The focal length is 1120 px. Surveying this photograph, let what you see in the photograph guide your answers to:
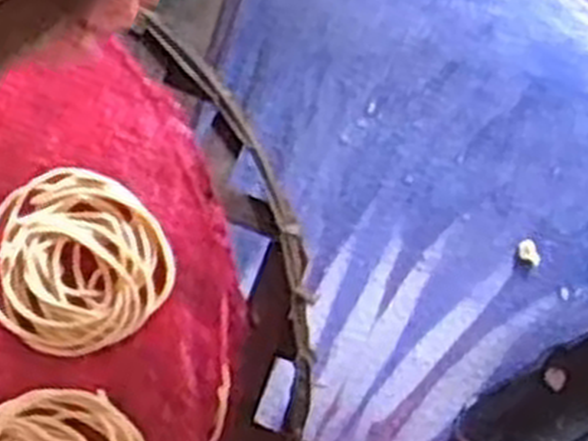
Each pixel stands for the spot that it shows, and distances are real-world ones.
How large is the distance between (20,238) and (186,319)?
7.4cm

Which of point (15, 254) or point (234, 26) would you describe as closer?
point (15, 254)

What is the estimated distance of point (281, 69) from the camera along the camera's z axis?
0.549 m

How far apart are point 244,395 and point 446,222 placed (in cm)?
13.7

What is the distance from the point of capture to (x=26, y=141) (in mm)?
472

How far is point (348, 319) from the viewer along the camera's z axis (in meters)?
0.517

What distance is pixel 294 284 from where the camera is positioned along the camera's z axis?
0.460m

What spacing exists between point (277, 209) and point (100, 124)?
8.2 cm

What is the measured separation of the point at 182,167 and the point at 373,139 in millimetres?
106

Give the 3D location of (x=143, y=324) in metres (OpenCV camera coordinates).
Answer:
(-0.059, 0.041, 0.448)

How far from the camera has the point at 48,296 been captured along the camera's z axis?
45.0cm

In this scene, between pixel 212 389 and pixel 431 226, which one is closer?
pixel 212 389

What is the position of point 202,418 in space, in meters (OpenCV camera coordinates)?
(-0.035, 0.077, 0.439)

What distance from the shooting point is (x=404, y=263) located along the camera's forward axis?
20.42 inches

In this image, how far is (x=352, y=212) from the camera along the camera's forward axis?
1.720ft

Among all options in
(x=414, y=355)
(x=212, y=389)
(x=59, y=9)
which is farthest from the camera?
(x=414, y=355)

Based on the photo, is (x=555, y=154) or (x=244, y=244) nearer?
(x=244, y=244)

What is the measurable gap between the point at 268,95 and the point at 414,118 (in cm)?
7.3

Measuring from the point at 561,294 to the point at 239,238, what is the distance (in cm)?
15.8

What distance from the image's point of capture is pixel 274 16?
0.557 meters

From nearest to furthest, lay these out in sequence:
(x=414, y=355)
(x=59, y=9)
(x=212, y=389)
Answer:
1. (x=59, y=9)
2. (x=212, y=389)
3. (x=414, y=355)

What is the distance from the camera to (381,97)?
535 mm

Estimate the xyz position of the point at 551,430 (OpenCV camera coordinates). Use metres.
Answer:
(0.119, 0.097, 0.511)
